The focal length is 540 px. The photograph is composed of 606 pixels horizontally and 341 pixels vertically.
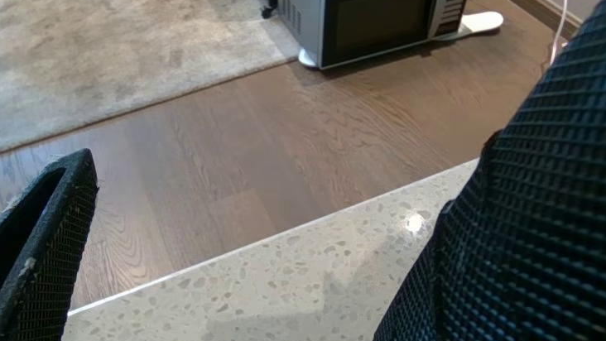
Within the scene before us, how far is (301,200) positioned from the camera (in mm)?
1320

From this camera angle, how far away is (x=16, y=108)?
1.537 metres

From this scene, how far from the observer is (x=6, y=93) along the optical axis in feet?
5.183

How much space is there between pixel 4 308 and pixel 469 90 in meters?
1.624

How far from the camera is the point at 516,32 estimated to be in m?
1.759

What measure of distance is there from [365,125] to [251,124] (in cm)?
31.6

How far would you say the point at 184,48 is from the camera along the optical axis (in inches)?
67.66

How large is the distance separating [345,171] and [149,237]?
521 millimetres

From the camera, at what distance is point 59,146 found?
1.432 metres

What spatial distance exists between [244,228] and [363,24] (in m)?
0.690

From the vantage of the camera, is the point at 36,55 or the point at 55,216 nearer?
the point at 55,216

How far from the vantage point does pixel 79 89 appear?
158.9 centimetres

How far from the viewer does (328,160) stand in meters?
1.410

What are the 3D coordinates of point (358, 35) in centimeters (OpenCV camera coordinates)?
(15.4, -38.7, 155.9)

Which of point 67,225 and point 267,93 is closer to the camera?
point 67,225

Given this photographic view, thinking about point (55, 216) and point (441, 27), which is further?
point (441, 27)

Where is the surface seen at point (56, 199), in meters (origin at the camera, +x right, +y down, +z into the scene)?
(-0.038, 0.004, 0.078)

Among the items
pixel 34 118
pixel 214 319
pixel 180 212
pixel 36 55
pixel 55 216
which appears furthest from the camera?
pixel 36 55

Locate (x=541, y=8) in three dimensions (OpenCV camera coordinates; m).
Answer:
(0.752, -0.512, 1.771)

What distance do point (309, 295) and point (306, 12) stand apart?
144.1cm

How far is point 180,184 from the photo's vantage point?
4.437 feet

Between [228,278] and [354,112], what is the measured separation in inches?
52.30

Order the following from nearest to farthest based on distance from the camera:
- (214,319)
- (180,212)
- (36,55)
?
(214,319), (180,212), (36,55)
